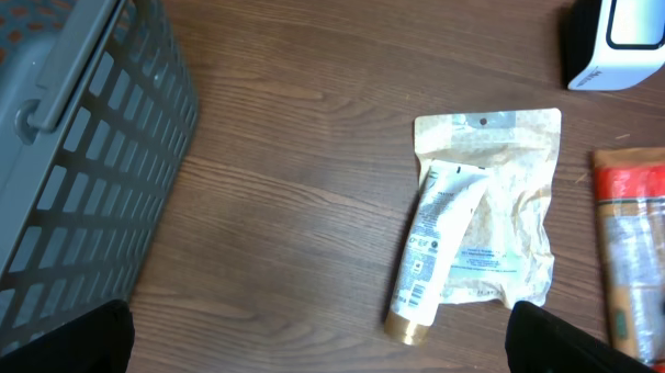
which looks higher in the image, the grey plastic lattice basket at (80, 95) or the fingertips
The grey plastic lattice basket at (80, 95) is higher in the image.
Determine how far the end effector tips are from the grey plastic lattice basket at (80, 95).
About 180 mm from the grey plastic lattice basket at (80, 95).
